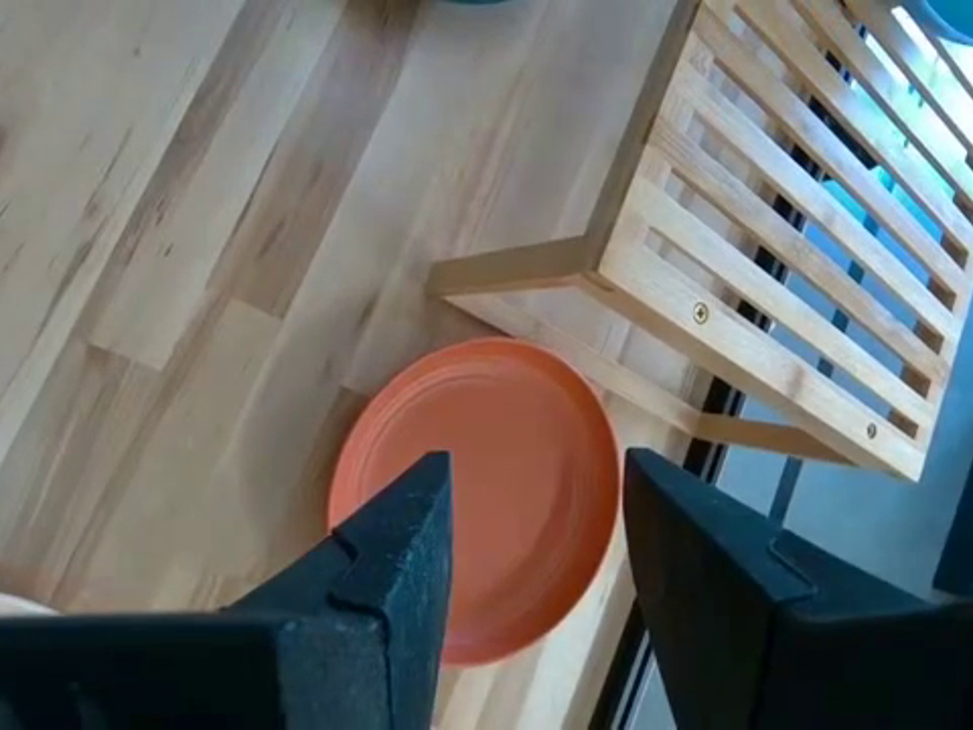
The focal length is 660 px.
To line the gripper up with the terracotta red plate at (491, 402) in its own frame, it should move 0.6 cm to the left and 11.0 cm down.
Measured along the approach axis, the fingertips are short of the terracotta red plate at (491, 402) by 28.0 cm.
